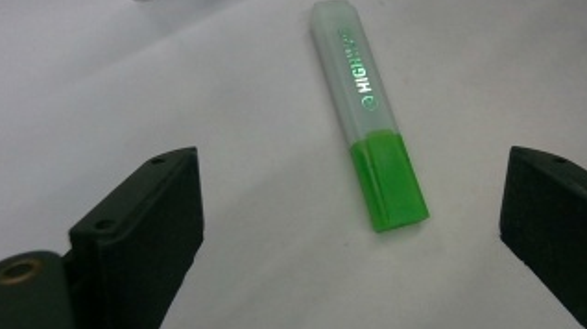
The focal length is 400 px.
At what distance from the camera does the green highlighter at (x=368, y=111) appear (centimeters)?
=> about 18.5 cm
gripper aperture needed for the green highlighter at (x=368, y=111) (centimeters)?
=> about 2.4 cm
